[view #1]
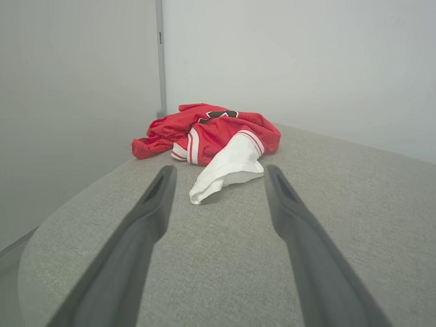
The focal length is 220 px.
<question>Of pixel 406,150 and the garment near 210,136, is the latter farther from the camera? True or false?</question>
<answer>False</answer>
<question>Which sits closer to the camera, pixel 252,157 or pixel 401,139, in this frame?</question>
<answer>Going with pixel 252,157.</answer>
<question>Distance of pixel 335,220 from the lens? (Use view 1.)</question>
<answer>About 268 mm.</answer>
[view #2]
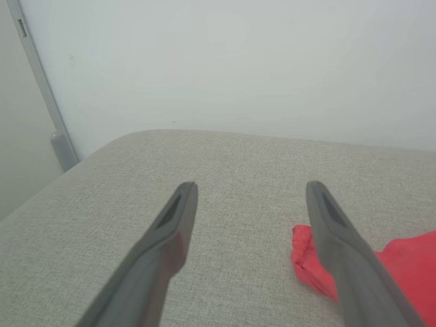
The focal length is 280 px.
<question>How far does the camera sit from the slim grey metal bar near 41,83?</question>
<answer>That's 759 mm.</answer>
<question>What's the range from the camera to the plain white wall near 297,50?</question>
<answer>Close to 530 mm.</answer>
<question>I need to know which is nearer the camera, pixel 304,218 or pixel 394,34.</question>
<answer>Pixel 304,218, it seems.</answer>
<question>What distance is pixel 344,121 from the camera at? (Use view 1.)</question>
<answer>Estimated at 631 mm.</answer>
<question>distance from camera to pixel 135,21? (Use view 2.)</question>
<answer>Somewhere near 614 mm.</answer>
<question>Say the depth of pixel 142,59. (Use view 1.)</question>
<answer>That's 748 mm.</answer>
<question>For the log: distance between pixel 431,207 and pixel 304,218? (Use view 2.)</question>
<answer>About 144 mm, straight-line.</answer>
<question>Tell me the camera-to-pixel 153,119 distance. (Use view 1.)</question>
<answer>About 899 mm.</answer>
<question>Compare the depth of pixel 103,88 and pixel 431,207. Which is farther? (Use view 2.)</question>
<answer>Pixel 103,88 is the more distant one.</answer>
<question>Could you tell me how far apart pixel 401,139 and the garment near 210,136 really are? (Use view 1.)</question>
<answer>Just about 554 mm.</answer>
